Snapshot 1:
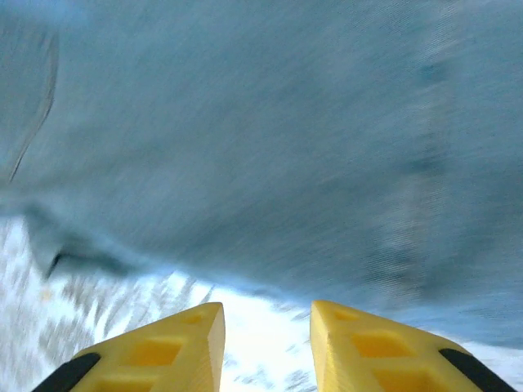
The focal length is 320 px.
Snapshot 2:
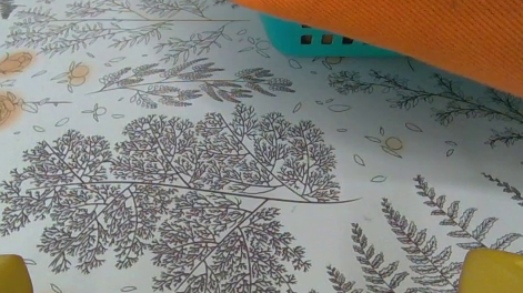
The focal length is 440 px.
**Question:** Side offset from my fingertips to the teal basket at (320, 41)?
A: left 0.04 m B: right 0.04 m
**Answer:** B

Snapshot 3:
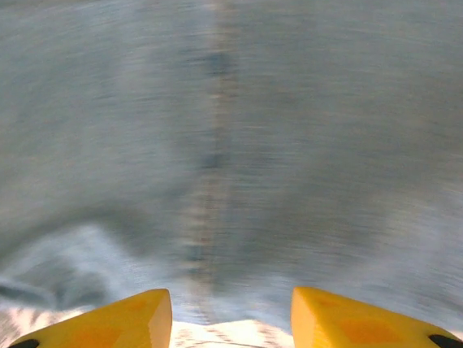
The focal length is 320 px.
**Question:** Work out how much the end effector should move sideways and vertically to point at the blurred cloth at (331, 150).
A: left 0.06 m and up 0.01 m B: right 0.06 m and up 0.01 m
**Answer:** B

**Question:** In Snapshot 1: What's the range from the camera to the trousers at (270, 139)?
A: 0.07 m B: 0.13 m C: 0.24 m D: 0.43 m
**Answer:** C

